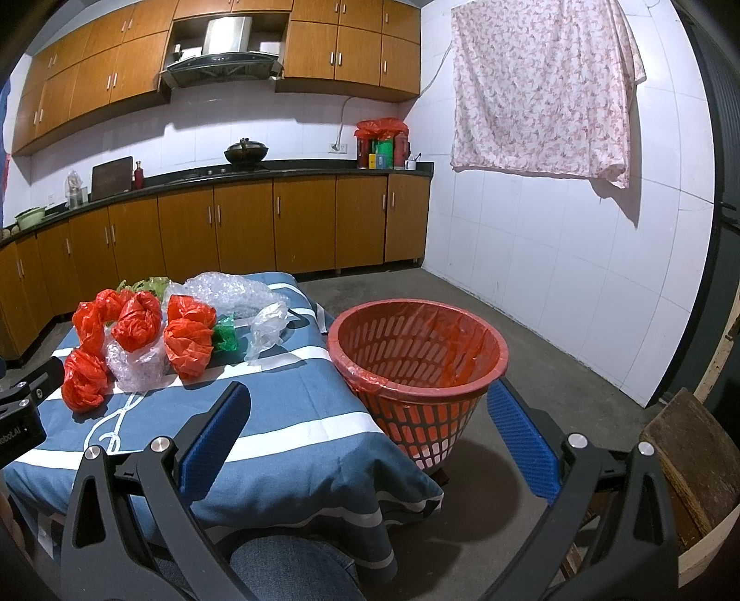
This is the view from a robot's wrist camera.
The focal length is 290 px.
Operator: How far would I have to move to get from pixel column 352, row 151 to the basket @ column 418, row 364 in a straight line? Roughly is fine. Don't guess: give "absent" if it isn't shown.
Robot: 2.2 m.
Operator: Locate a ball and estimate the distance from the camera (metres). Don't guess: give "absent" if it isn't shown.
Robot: absent
